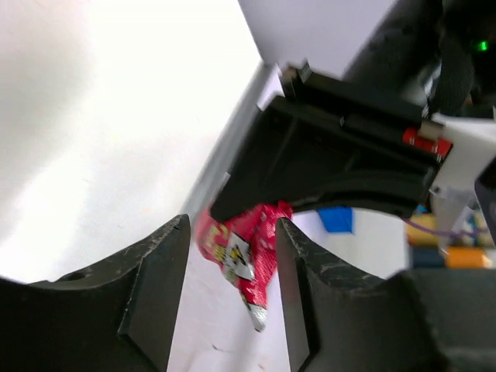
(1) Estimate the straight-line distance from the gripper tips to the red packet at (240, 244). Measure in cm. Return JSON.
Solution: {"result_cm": 2.9}
